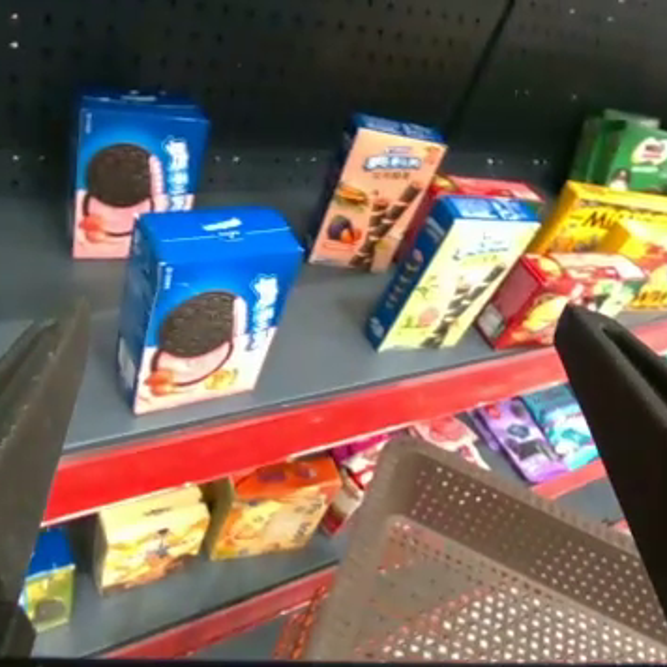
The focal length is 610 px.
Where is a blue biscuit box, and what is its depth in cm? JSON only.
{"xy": [218, 255], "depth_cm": 36.4}
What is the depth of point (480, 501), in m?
0.561
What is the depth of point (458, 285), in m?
0.520
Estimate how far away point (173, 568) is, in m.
0.763
